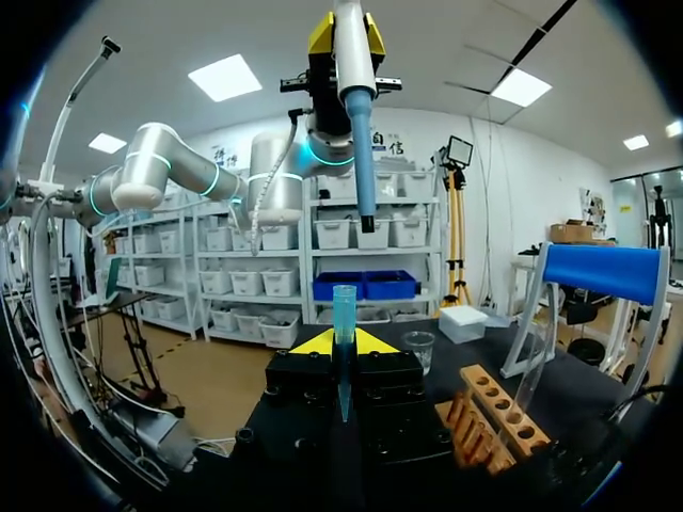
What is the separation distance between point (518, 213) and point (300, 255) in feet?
8.987

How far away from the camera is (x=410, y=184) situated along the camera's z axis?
182.3 cm

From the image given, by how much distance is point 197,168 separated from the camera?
0.452m

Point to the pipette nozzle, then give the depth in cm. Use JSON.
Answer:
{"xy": [365, 203], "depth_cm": 12.7}

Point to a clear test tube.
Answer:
(526,380)

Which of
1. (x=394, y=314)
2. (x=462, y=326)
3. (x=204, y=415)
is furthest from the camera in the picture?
(x=394, y=314)

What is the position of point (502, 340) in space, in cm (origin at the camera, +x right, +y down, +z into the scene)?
(42.4, 24.9, 46.7)

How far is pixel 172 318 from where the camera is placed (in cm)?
206.1

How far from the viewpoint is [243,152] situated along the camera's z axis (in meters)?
2.412

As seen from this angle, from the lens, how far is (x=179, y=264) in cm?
244.4

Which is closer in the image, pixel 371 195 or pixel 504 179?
pixel 371 195

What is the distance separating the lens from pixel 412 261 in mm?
2356

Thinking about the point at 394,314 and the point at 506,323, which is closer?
the point at 506,323

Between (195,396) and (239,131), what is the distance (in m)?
2.923

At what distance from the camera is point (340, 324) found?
0.109 meters

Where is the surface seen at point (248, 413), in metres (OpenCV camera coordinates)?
(-0.609, 1.020, 1.025)

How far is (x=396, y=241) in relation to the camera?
1.816 m

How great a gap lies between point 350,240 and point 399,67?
5.695ft

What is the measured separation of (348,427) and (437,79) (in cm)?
260.3

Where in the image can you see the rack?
[494, 417]
